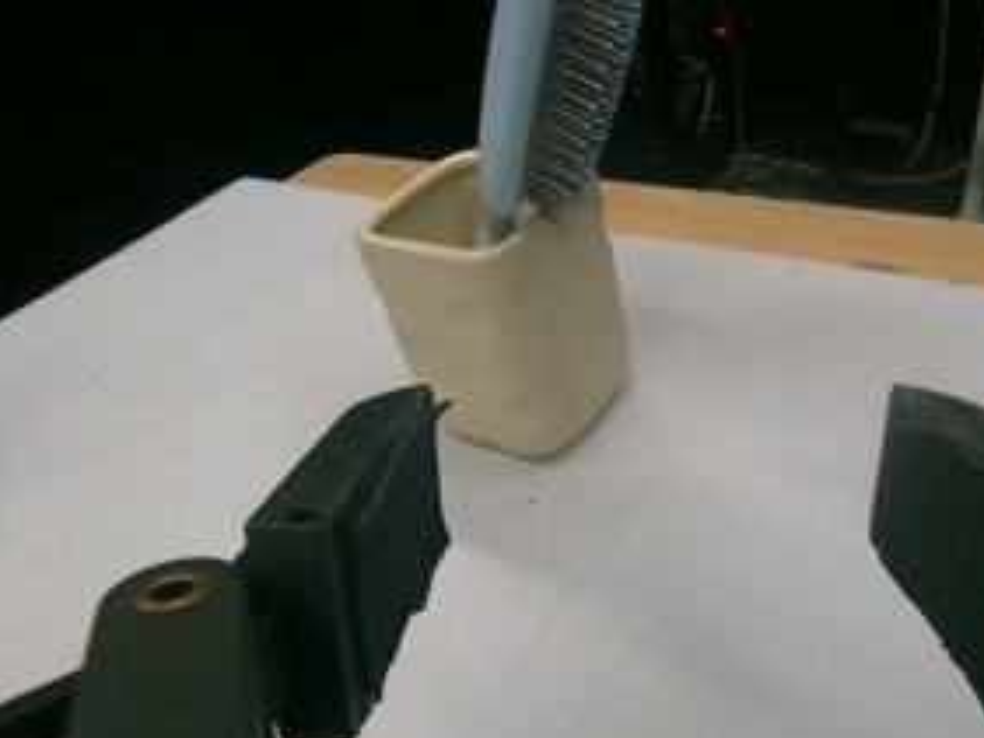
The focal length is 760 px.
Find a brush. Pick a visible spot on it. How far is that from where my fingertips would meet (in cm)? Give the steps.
Where the fingertips would meet: pixel (657, 478), depth ≈ 11.2 cm
Brush: pixel (558, 40), depth ≈ 24.3 cm
Forward = object depth - fingertip depth = 24.3 - 11.2 = 13.1 cm
Right of the fingertips ≈ -2.1 cm
Down from the fingertips ≈ -13.1 cm
Total distance = √(forward² + right² + down²) = √(13.1² + (-2.1)² + (-13.1)²) = 18.6 cm
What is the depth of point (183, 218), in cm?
62.4
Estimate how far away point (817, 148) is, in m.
1.786
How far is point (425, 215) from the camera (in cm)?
33.1
